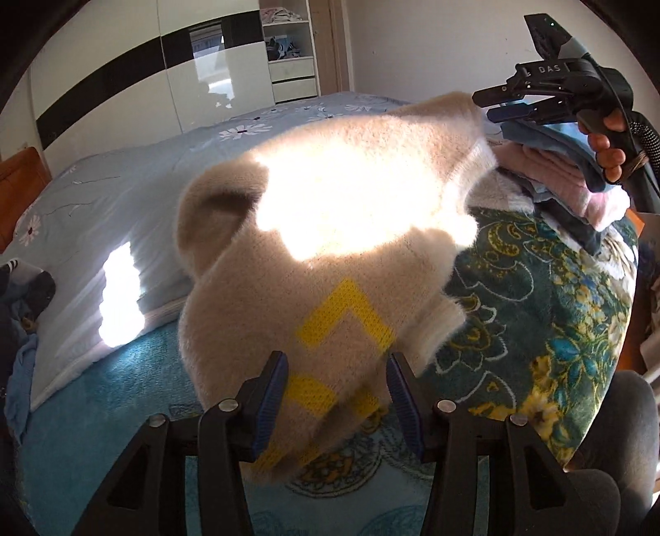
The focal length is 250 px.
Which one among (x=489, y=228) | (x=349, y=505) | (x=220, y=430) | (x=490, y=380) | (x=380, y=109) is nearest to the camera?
(x=220, y=430)

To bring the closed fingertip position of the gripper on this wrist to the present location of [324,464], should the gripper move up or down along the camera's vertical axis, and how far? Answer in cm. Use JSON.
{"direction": "down", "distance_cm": 8.4}

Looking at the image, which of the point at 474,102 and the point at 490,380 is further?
the point at 474,102

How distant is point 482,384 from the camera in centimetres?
15.9

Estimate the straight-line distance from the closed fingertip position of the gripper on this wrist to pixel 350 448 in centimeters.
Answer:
7.6

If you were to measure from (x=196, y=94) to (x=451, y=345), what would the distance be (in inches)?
75.75

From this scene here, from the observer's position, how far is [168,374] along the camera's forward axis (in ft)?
0.617

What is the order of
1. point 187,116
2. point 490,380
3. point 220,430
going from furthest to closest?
point 187,116, point 490,380, point 220,430

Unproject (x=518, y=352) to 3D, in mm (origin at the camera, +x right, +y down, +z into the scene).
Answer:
(155, 52, 167)

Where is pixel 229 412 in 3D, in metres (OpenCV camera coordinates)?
(-0.034, 0.040, 0.070)

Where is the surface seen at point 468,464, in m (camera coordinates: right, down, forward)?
(0.036, 0.046, 0.048)

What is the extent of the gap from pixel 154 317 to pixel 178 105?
1739 mm

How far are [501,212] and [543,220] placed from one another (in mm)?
78

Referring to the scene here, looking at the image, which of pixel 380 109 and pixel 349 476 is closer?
pixel 349 476

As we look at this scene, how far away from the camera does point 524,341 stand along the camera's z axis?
0.171 meters

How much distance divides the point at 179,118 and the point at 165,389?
1808mm

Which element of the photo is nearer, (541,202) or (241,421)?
(241,421)

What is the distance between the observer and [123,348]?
21.2cm

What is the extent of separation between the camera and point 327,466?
0.141 meters

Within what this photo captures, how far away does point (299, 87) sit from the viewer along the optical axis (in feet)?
4.750

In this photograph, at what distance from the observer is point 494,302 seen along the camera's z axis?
202 millimetres

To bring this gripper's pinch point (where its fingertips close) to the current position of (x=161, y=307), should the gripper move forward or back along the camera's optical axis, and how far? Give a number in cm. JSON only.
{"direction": "forward", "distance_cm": 9.9}

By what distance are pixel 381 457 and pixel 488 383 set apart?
97 millimetres

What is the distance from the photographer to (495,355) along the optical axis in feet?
0.560

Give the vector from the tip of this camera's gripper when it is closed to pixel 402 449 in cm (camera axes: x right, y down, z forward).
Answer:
(4.6, 7.2, 1.1)

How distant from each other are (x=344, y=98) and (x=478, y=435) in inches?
66.36

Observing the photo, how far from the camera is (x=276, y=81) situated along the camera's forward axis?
1334 millimetres
